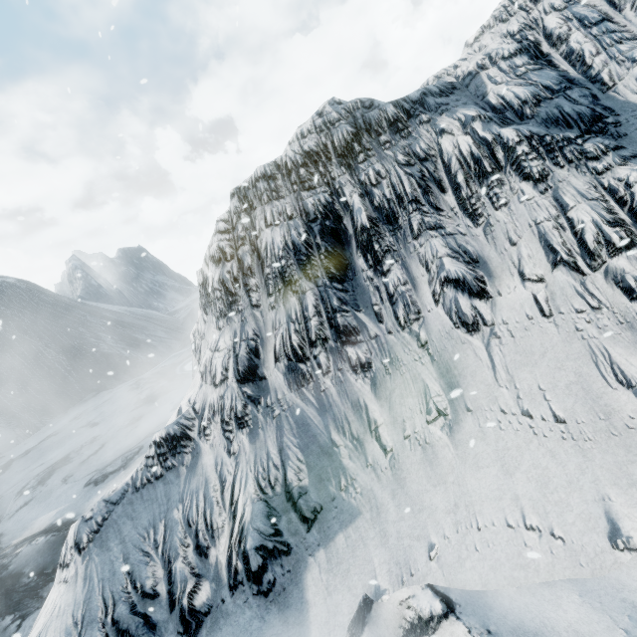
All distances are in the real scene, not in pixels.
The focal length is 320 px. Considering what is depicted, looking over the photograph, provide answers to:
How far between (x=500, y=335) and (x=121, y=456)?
9.45 meters

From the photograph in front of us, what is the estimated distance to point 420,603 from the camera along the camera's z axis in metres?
2.65

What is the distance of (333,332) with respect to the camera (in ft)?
15.7

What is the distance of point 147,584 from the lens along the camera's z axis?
350 cm

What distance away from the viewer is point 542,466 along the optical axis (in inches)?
119

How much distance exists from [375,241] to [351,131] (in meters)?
2.28

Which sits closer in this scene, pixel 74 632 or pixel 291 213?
pixel 74 632

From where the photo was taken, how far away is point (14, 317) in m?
20.7

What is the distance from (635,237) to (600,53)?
405 centimetres

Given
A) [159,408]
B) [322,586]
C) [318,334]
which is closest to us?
[322,586]

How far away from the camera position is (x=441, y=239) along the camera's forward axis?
4777 mm

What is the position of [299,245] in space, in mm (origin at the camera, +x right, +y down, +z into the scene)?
(-326, -1228, 5348)

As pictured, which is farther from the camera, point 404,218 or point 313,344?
point 404,218

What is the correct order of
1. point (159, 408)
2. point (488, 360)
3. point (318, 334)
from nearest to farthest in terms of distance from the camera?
point (488, 360)
point (318, 334)
point (159, 408)

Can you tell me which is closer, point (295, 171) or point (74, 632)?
point (74, 632)

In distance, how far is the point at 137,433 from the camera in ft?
34.0

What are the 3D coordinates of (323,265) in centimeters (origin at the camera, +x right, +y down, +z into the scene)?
(9, -87, 518)

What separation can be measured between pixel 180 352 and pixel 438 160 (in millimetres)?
21879

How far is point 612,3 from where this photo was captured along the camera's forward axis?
564 centimetres

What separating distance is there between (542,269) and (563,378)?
1.42 meters

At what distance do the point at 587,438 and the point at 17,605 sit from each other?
7691 millimetres

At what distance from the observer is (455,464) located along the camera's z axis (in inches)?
134

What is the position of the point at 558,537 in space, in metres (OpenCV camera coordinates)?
(1.97, 1.80, 2.61)
